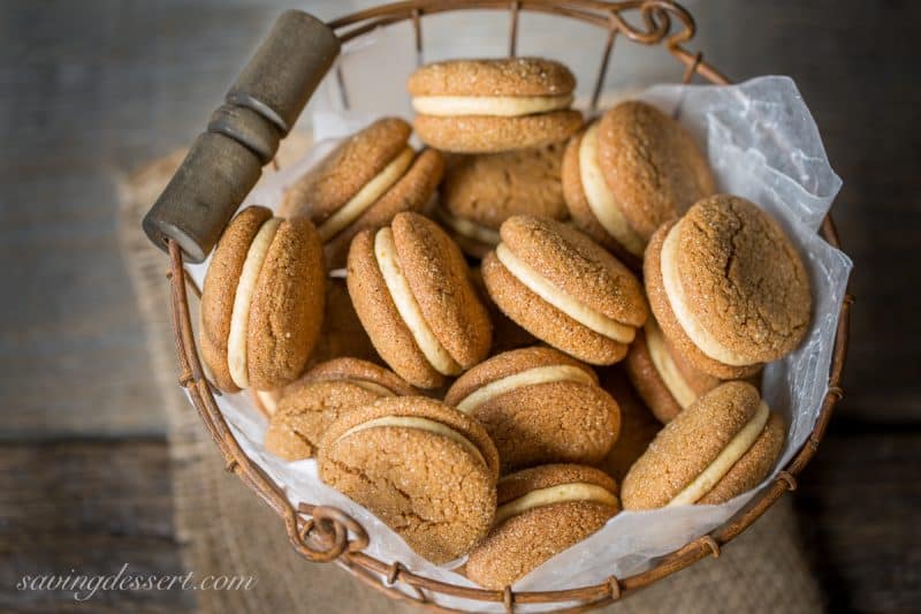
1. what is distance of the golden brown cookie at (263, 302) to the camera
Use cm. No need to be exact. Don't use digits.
Thirty-three centimetres.
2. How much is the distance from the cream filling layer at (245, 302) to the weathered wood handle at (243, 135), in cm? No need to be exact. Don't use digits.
Five centimetres.
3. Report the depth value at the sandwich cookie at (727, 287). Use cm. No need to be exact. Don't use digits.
Thirty-three centimetres.
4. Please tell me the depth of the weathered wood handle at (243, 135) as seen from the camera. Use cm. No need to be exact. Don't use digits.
Thirty-five centimetres.
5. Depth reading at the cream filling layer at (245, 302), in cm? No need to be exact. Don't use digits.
Thirty-three centimetres.
